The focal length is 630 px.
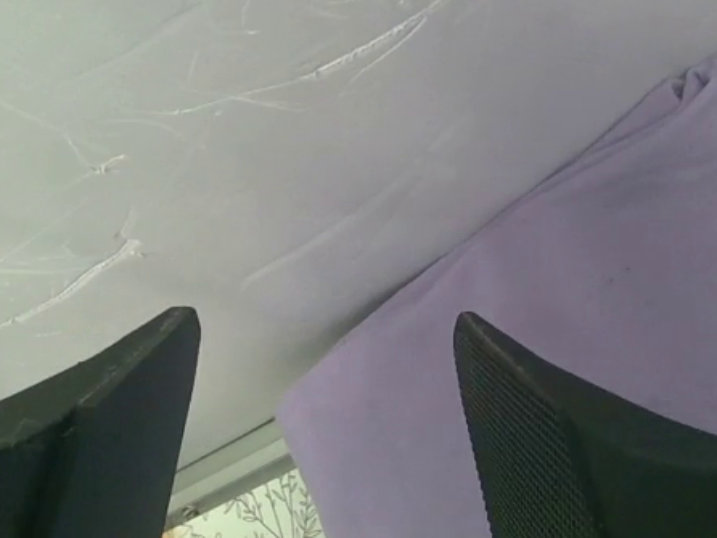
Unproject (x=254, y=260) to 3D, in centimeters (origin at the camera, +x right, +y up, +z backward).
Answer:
(-3.6, 0.3, -21.7)

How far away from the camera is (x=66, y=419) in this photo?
0.08 m

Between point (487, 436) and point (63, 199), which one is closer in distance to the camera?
point (487, 436)

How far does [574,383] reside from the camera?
0.10 m

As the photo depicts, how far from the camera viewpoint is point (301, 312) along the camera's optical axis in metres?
0.26

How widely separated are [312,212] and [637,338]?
0.364ft

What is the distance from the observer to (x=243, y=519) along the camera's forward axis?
0.32m

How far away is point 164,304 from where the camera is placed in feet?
0.72

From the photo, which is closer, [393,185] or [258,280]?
[393,185]

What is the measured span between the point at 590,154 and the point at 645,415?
6.32 inches

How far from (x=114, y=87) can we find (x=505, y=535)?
4.67 inches

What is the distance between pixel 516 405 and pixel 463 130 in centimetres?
11.4

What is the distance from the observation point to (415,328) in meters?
0.26

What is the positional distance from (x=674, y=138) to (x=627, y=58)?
0.135ft

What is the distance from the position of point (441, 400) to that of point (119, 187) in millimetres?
141

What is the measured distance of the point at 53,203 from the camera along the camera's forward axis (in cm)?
15.9

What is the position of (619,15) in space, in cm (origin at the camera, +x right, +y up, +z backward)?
(7.2, 7.0, -17.4)

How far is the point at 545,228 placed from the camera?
23.9cm

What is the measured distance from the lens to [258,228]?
0.659ft

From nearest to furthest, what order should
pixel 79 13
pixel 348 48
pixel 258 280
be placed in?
pixel 79 13 < pixel 348 48 < pixel 258 280

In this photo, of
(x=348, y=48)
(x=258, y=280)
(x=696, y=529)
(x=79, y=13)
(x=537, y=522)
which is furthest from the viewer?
(x=258, y=280)

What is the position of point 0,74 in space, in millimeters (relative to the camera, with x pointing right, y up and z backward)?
(-72, 39, -122)

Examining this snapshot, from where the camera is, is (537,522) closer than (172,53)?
Yes
